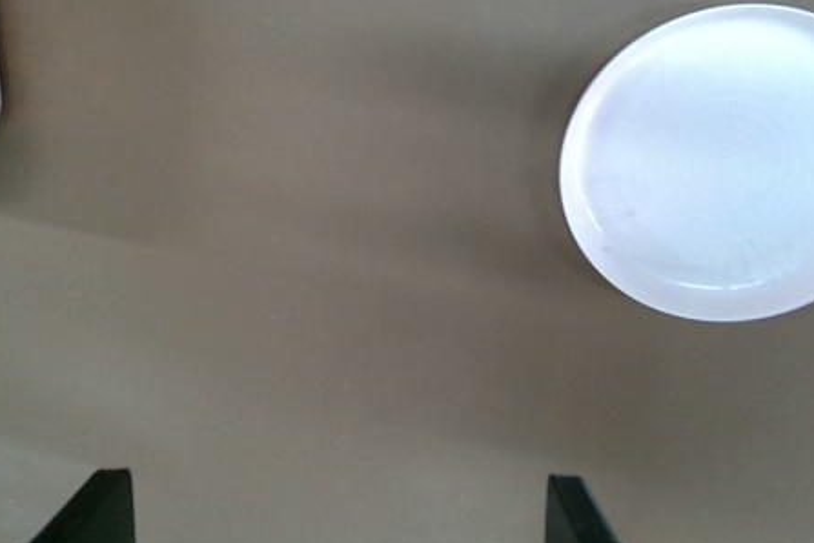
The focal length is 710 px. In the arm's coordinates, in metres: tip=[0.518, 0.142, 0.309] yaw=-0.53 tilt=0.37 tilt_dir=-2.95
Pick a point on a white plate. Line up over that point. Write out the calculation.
White plate: pixel (742, 144)
Spot straight below the gripper: (507, 159)
Gap right in the image ≈ 0.134 m
Gap up in the image ≈ 0.018 m
Image right, in the arm's axes = (cos(yaw), sin(yaw)) = (cos(-0.53), sin(-0.53)) = (0.863, -0.506)
Image up, in the arm's axes = (-sin(yaw), cos(yaw)) = (0.506, 0.863)
Move = gap right · image right + gap up · image up = 0.134 · (0.863, -0.506) + 0.018 · (0.506, 0.863) = (0.125, -0.052) m
Target = tip + move = (0.518, 0.142) + (0.125, -0.052) = (0.643, 0.090) m
Length of the move = √(0.125² + (-0.052)²) = 0.135 m
Lined up before the move (within 0.02 m)? 0.135 ≥ 0.02, so no
